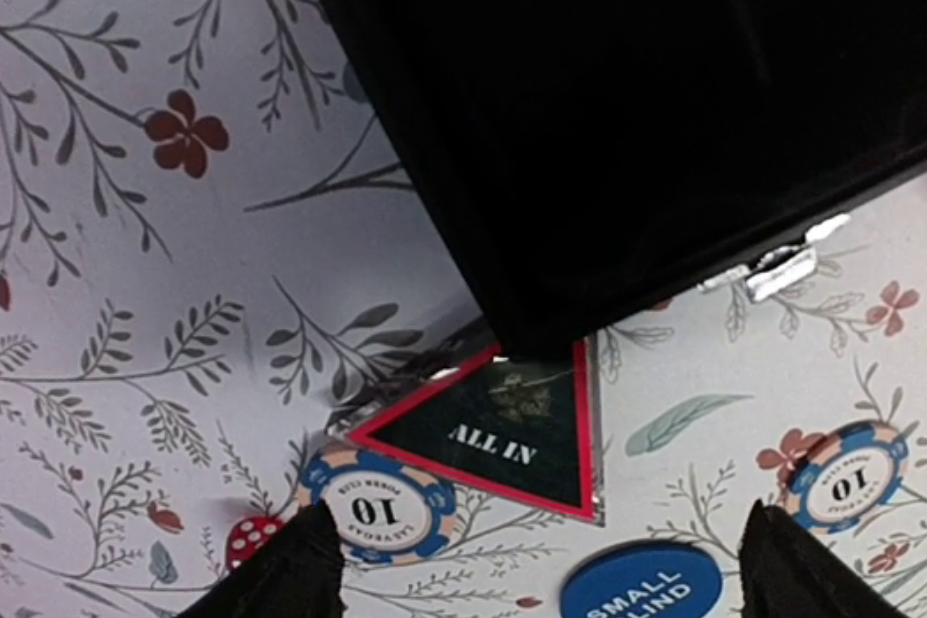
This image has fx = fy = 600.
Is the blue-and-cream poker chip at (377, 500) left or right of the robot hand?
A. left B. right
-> A.
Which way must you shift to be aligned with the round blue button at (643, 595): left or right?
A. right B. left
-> A.
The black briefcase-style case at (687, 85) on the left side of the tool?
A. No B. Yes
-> A.
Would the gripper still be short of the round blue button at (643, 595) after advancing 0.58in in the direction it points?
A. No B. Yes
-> B.
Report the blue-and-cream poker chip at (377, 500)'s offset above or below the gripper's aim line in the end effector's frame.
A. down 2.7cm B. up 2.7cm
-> A.
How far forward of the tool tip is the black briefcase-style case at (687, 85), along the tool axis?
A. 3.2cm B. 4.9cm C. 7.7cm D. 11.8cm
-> A.
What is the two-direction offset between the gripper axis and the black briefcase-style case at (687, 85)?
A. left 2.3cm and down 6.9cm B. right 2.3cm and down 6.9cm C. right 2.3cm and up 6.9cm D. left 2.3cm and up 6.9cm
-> C.
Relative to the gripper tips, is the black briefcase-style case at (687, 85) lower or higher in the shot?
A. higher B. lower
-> A.
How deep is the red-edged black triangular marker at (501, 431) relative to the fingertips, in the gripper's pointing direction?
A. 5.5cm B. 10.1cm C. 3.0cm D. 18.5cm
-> C.
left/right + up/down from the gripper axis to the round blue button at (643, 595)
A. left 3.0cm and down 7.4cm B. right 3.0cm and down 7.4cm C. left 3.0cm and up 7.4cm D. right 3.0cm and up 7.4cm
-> B.
